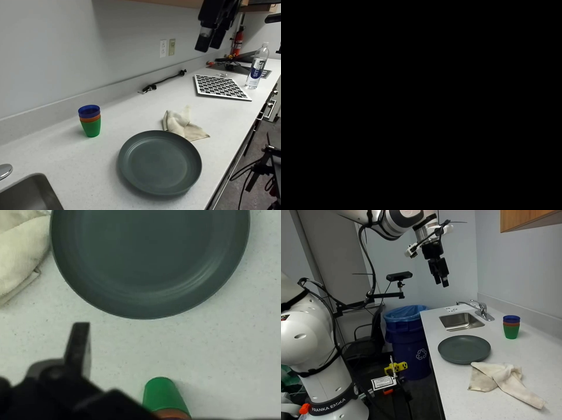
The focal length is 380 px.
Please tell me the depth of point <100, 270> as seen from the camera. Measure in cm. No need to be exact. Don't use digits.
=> Fifty-two centimetres
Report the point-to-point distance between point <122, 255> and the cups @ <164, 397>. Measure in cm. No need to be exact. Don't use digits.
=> Twenty-three centimetres
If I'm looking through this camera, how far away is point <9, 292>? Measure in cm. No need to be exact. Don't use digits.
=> Fifty centimetres
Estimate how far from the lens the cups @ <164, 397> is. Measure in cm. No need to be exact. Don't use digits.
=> Fifty-nine centimetres
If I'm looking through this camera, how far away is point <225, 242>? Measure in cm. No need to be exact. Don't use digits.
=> Fifty-one centimetres
